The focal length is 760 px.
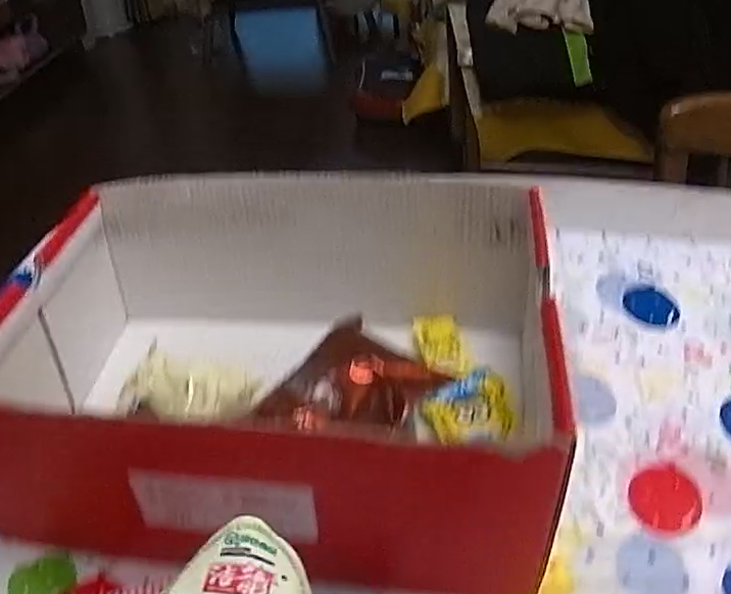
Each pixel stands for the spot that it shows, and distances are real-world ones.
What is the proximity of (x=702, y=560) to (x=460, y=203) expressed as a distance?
24.1cm

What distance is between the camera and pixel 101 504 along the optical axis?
32.3 cm

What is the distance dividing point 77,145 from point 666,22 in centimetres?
222.0

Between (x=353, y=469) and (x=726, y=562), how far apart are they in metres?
0.208

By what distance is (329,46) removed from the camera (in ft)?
12.347

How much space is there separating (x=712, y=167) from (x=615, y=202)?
35.5 centimetres

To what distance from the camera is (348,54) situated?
3619 millimetres

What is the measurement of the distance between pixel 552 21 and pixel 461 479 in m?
1.805

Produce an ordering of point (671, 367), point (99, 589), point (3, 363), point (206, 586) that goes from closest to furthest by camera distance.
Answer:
point (206, 586) → point (99, 589) → point (3, 363) → point (671, 367)

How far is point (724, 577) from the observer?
13.00 inches

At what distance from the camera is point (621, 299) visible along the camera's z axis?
531 mm

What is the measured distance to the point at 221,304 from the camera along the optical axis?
51.0cm

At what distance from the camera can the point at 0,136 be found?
10.315 feet

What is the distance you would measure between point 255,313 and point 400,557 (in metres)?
0.238

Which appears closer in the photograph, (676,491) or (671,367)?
(676,491)

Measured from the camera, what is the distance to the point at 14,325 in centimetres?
37.4

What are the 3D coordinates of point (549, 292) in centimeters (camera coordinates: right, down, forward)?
(8.7, -0.4, 35.5)

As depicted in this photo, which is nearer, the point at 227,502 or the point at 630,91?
the point at 227,502

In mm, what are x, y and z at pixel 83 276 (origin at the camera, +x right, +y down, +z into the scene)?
(-175, -17, 455)

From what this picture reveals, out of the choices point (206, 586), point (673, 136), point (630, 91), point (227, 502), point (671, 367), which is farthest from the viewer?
point (630, 91)

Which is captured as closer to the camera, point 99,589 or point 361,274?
point 99,589

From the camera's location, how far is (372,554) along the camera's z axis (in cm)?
31.7

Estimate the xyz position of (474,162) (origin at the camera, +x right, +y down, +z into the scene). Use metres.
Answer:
(0.320, -0.394, 2.186)
